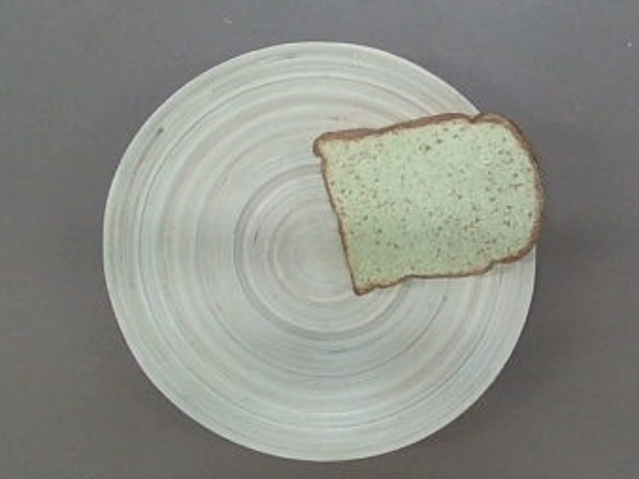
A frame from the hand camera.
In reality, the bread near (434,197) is 14 cm wide.
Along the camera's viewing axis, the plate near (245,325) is 54 cm out.
